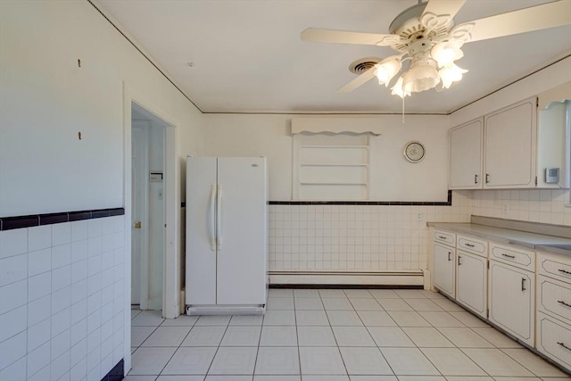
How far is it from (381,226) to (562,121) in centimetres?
201

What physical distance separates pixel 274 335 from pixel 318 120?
256 cm

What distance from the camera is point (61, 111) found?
48.8 inches

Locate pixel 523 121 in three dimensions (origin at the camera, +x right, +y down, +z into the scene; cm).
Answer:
(223, -64, 235)

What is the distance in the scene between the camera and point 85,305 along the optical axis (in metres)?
1.40

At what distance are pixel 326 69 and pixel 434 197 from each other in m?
2.42

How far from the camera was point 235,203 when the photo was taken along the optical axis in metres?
2.68

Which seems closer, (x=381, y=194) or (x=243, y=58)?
(x=243, y=58)

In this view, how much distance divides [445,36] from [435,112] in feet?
8.55

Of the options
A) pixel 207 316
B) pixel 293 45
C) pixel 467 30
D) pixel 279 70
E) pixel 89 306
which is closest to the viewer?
pixel 467 30

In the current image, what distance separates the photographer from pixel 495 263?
91.8 inches

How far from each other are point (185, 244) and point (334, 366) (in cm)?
189

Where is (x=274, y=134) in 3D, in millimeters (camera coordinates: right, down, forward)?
(-155, -779, 3475)

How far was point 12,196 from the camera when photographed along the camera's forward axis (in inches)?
40.2

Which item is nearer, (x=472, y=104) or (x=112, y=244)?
(x=112, y=244)

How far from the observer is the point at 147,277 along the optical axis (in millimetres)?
2832

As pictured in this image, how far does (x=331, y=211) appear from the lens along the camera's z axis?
3.48 m

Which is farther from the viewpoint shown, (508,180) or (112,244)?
(508,180)

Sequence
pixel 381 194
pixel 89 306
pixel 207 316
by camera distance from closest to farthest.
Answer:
pixel 89 306 < pixel 207 316 < pixel 381 194

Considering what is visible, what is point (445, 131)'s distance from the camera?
3.49 m

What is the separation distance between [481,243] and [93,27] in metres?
3.56

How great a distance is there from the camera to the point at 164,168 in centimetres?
262

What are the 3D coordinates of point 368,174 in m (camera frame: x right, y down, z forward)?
(1.15, -0.22, 3.47)
